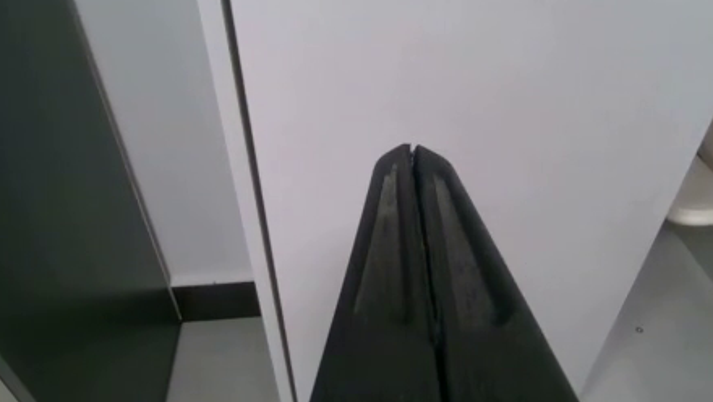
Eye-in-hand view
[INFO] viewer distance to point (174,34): 431 mm
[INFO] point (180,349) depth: 627 mm
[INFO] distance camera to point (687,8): 206 mm
